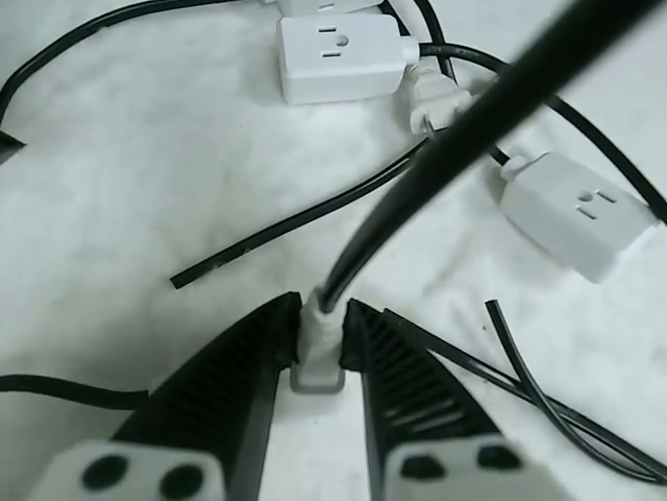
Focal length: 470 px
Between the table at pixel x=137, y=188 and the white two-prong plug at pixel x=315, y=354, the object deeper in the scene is the table.
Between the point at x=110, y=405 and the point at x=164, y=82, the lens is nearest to the point at x=110, y=405.
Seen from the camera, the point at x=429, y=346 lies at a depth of 16.0 cm.
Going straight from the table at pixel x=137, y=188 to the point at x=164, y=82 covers 4.8 cm.
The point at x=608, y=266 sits 16.1 cm from the camera.
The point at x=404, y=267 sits 17.8 cm from the camera.
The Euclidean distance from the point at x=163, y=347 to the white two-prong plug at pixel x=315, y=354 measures 5.9 cm.
